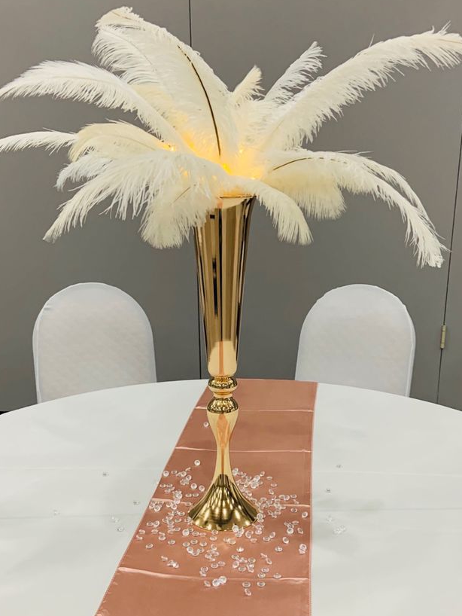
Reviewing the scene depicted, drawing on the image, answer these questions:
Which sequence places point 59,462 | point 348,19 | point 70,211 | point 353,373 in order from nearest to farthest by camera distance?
point 70,211 → point 59,462 → point 353,373 → point 348,19

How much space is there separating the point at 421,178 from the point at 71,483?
2115 millimetres

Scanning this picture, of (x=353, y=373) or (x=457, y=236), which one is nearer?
(x=353, y=373)

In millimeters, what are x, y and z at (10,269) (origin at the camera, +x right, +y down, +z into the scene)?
(-1062, -186, 2876)

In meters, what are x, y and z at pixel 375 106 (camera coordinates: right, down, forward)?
(0.63, -0.88, 2.63)

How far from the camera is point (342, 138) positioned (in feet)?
8.82

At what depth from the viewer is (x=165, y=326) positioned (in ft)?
9.59

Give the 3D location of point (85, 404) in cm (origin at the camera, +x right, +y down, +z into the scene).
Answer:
(-38, 25, 157)

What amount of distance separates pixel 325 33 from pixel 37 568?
7.80 feet

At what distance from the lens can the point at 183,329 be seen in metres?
2.92

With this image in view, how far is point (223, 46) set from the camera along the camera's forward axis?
2609 millimetres

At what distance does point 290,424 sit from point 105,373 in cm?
75

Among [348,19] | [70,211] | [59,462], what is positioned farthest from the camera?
[348,19]

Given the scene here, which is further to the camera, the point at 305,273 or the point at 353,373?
the point at 305,273

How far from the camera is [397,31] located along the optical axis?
8.37ft

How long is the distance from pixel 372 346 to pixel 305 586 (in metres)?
1.05

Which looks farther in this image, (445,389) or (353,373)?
(445,389)

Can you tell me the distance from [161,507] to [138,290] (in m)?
1.85

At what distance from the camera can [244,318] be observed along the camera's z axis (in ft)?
9.50

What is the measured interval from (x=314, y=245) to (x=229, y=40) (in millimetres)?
968

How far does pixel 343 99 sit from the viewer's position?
97 cm

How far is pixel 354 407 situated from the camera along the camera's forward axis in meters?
1.53

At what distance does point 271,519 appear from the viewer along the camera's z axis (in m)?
1.08
